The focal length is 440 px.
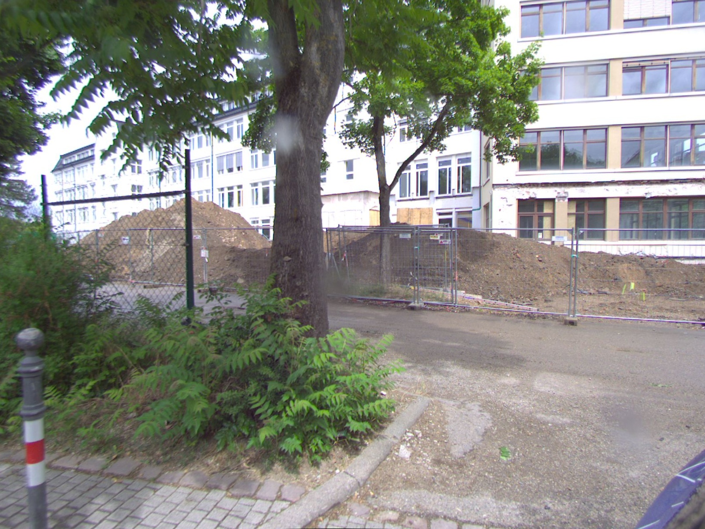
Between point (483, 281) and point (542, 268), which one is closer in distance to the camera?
point (483, 281)

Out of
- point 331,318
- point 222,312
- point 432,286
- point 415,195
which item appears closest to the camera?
point 222,312

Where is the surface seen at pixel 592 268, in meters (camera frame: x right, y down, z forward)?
(9.52, 0.14, 17.71)

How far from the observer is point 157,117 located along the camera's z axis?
254cm

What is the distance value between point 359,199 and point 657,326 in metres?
29.1

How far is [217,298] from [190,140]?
4.15ft

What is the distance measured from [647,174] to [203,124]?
1192 inches

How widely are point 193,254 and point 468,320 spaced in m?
6.88

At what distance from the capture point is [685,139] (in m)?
30.1

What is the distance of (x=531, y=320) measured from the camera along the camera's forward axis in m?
9.94

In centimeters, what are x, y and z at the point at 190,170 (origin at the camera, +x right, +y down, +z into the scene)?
(-148, -82, 392)

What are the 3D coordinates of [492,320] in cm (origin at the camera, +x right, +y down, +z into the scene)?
(306, 117, 969)

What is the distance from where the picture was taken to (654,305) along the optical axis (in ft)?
40.3

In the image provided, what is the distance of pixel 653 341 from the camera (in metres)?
7.87

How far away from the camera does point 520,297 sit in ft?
45.4

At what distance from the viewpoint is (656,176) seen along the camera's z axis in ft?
86.5

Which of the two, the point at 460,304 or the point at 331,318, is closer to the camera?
the point at 331,318

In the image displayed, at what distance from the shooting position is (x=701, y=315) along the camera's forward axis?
10.2 metres

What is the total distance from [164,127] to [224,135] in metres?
0.58

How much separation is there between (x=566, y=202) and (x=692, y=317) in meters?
18.4

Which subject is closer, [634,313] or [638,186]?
[634,313]

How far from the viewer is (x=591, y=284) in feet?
55.7

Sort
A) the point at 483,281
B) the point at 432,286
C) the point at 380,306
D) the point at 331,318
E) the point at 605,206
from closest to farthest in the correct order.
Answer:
1. the point at 331,318
2. the point at 380,306
3. the point at 432,286
4. the point at 483,281
5. the point at 605,206
